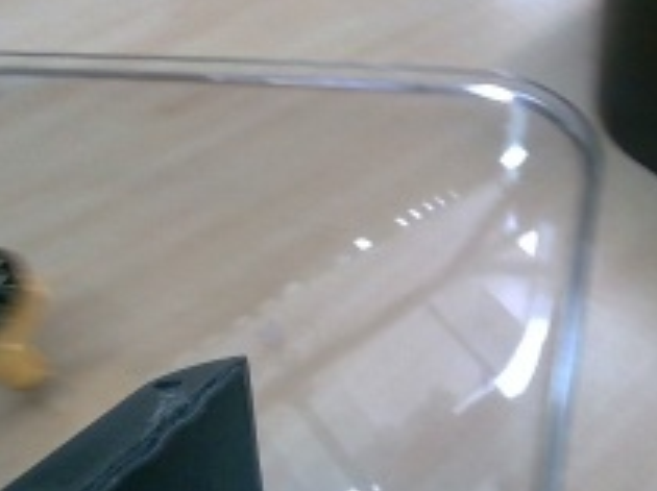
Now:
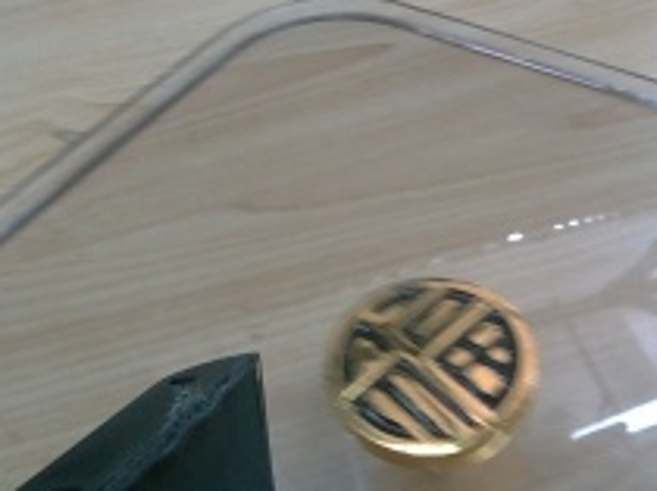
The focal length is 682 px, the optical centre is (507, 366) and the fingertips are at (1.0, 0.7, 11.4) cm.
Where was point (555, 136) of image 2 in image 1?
[149, 126]
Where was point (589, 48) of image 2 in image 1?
[184, 47]
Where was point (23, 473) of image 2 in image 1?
out of view
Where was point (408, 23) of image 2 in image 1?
[16, 68]
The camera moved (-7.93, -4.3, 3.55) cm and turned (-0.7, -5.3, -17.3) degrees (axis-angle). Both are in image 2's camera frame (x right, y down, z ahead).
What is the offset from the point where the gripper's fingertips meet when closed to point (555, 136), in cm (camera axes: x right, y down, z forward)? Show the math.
Match in image 1: (149, 126)
Lens distortion: small
With the camera's turn undone = (149, 126) rotated by (0.7, 5.3, 17.3) degrees = (308, 42)
Disparity in x = 308 - 555 = -247 px
Pixels from centre = 308 - 507 = -199 px
Depth = (focal length * move right - pixels from centre * move ahead) / disparity = (682 * (-7.93) - (-199) * 3.55) / (-247) = (-5408.26 - (-706.45)) / (-247) = -4701.81 / (-247) = 19.0 cm
Right of the camera = (x - centre x) * depth / focal length = (555 - 507) * 19.0 / 682 = 1.3 cm
Down from the camera = (y - centre y) * depth / focal length = (136 - 366) * 19.0 / 682 = -6.4 cm
From the fingertips = (right, down, depth) - fingertips = (1.3, -6.4, 19.0) - (1.0, 0.7, 11.4) = (0.3, -7.1, 7.6) cm
Between the fingers? no
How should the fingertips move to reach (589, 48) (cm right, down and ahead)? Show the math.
Match in image 1: (184, 47)
Lens distortion: small
With the camera's turn undone = (184, 47) rotated by (0.7, 5.3, 17.3) degrees = (362, -23)
Disparity in x = 362 - 589 = -227 px
Pixels from centre = 362 - 507 = -145 px
Depth = (focal length * move right - pixels from centre * move ahead) / disparity = (682 * (-7.93) - (-145) * 3.55) / (-227) = (-5408.26 - (-514.75)) / (-227) = -4893.51 / (-227) = 21.6 cm
Right of the camera = (x - centre x) * depth / focal length = (589 - 507) * 21.6 / 682 = 2.6 cm
Down from the camera = (y - centre y) * depth / focal length = (48 - 366) * 21.6 / 682 = -10.1 cm
From the fingertips = (right, down, depth) - fingertips = (2.6, -10.1, 21.6) - (1.0, 0.7, 11.4) = (1.6, -10.8, 10.2) cm
Between the fingers? no
